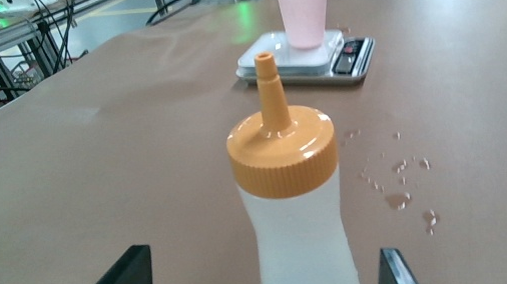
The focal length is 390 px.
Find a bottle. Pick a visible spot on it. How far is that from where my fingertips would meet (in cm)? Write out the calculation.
Where the fingertips would meet: pixel (268, 255), depth ~ 16.4 cm
Bottle: pixel (297, 244), depth ~ 19.1 cm
Ahead = object depth - fingertip depth = 19.1 - 16.4 = 2.7 cm
Right of the fingertips ~ 1.2 cm
Down from the fingertips ~ 0.5 cm
Straight-line distance = sqrt(ahead**2 + right**2 + down**2) = sqrt(2.7**2 + 1.2**2 + 0.5**2) = 3.0 cm
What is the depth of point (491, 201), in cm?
34.0
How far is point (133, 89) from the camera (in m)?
0.656
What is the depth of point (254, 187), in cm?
17.6
